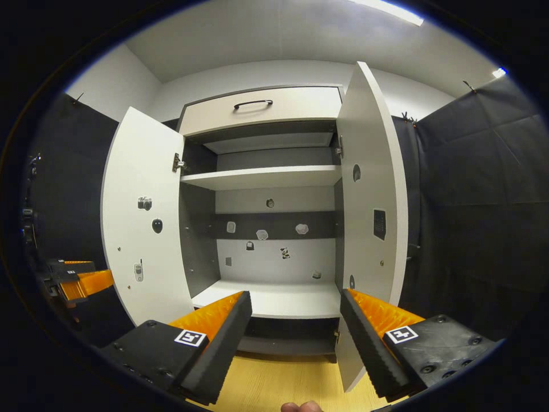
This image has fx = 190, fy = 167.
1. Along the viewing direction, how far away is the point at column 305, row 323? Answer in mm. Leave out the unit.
510
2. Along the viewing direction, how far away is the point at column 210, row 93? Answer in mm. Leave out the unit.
1155
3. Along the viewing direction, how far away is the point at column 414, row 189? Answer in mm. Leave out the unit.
867
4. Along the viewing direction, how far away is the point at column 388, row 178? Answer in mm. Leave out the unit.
173
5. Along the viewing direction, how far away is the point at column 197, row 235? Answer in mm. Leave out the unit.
578
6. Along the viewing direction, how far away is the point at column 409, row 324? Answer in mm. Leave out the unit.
61
